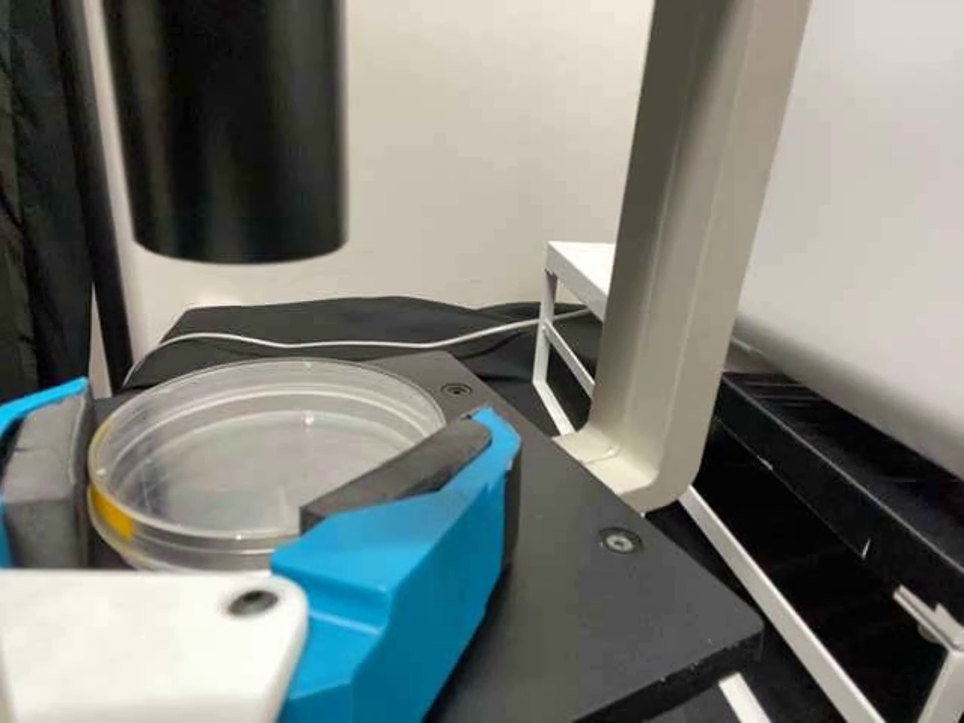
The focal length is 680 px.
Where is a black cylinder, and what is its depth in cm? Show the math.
Pixel: (202, 82)
Edges: (121, 132), (341, 128)
Span in the image = √((341 - 121)² + (132 - 128)²) = 220 px
Actual span ≈ 3.9 cm
Depth = focal length · actual span / span in the image = 680 · 3.9 / 220 = 12.1 cm
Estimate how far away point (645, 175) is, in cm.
21.0
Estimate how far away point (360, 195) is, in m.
0.818
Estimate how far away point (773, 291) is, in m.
0.316
